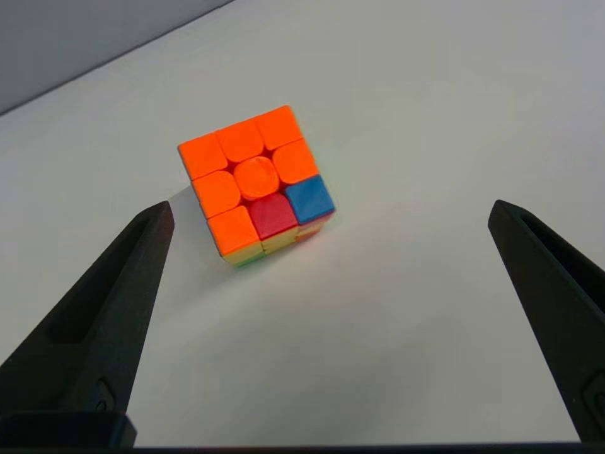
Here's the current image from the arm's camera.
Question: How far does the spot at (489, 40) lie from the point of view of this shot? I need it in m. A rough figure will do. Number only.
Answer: 0.28

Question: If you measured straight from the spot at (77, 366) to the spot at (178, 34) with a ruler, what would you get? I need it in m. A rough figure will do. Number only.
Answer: 0.25

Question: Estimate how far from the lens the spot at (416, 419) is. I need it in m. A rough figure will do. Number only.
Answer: 0.23

